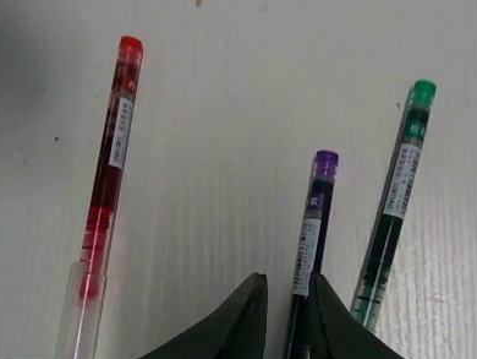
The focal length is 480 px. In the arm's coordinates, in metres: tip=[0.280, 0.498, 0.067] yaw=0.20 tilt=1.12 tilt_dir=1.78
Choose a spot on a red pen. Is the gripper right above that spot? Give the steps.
Red pen: at (77, 341)
Where the gripper would land: (292, 297)
Offset right in the picture ≈ -0.086 m
Offset up in the picture ≈ -0.017 m
Picture right, in the arm's axes = (cos(yaw), sin(yaw)) = (cos(0.20), sin(0.20)) = (0.980, 0.199)
Picture up, in the arm's axes = (-sin(yaw), cos(yaw)) = (-0.199, 0.980)
Move = offset right · picture right + offset up · picture up = -0.086 · (0.980, 0.199) + (-0.017) · (-0.199, 0.980) = (-0.081, -0.034) m
Goal = tip + move = (0.280, 0.498) + (-0.081, -0.034) = (0.199, 0.464) m
Distance to move = √((-0.081)² + (-0.034)²) = 0.088 m
Lined up (within 0.02 m)? 0.088 ≥ 0.02, so no
